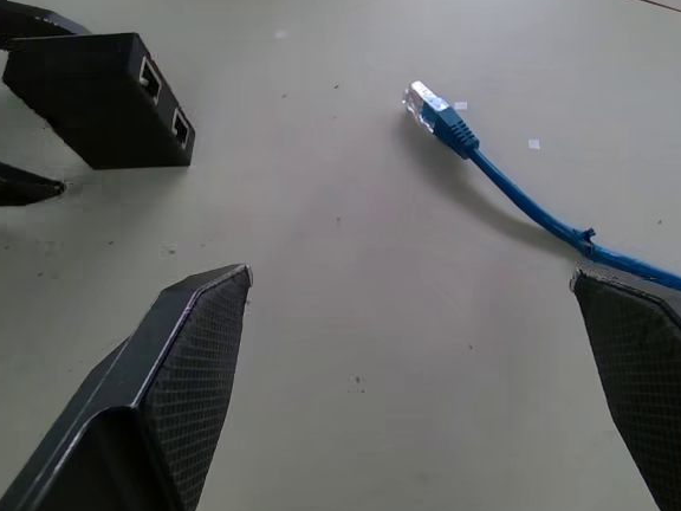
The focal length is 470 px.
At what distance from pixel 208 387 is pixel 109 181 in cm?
15.5

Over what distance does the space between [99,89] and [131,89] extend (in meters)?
0.011

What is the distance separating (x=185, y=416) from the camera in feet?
0.221

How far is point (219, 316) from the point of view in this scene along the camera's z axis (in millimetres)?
84

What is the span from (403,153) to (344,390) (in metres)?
0.104

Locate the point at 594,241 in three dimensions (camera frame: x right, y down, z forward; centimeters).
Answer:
(9.3, -0.5, 17.0)

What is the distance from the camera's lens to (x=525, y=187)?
185 millimetres

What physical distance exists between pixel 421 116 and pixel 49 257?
0.162m

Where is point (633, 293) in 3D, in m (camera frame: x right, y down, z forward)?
(0.050, 0.007, 0.079)

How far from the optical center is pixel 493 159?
0.632 ft

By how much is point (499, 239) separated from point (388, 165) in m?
0.054

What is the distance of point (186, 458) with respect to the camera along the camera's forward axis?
2.63 inches

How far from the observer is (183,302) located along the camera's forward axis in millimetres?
74

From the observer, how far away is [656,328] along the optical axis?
2.87 inches

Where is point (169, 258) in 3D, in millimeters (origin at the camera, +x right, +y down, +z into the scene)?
(-66, 1, 180)

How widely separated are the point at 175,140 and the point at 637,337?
0.575 feet

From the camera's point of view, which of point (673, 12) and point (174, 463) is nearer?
point (174, 463)

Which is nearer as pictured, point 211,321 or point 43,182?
point 211,321

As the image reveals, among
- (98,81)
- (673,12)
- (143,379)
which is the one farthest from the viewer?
(673,12)

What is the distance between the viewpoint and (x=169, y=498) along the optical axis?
0.063 metres

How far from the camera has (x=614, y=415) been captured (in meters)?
0.084

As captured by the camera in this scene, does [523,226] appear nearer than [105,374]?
No

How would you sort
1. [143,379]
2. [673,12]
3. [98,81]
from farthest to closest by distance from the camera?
[673,12], [98,81], [143,379]
